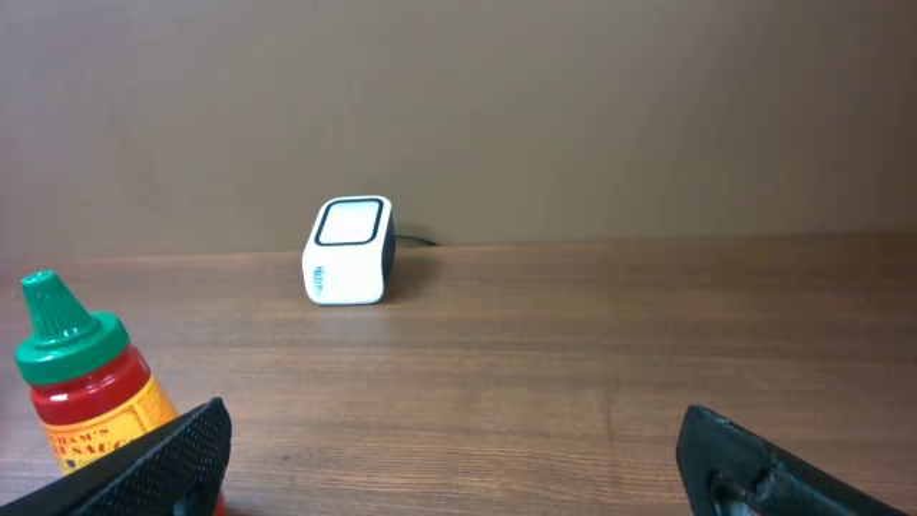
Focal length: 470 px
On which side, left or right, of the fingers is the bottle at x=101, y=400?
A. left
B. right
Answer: A. left
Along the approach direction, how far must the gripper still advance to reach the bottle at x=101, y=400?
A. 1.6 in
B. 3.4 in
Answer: B. 3.4 in
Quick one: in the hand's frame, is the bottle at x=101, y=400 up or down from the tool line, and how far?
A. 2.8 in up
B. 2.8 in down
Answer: B. 2.8 in down
